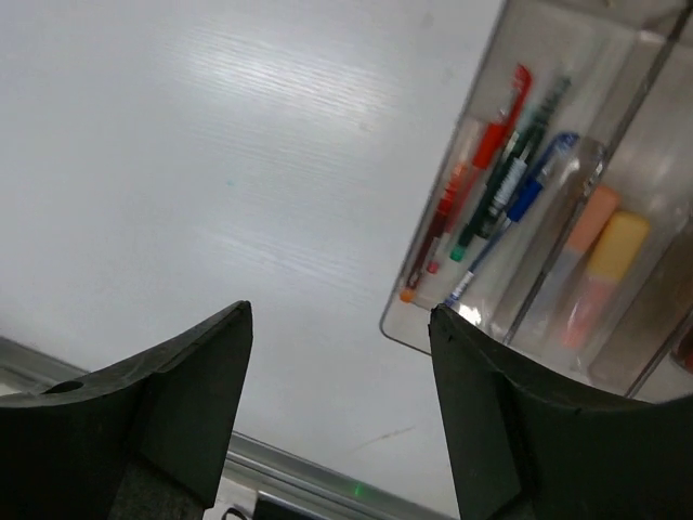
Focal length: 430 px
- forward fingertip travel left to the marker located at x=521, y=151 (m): 0.147
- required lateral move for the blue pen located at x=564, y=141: right
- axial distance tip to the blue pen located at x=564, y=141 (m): 0.147
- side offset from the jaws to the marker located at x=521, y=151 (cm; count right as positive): +11.1
